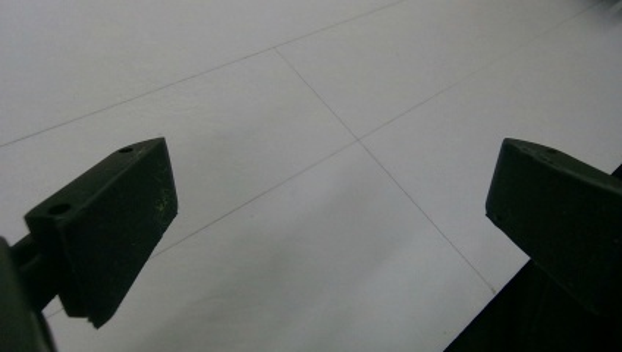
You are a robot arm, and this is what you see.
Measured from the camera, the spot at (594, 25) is 29.5 cm away.
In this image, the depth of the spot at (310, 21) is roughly 24.2 cm.
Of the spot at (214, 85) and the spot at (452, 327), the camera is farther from the spot at (214, 85).
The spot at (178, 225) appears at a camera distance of 15.2 cm.
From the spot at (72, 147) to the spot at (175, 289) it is 9.5 cm.
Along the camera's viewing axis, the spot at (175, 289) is 13.8 cm out.
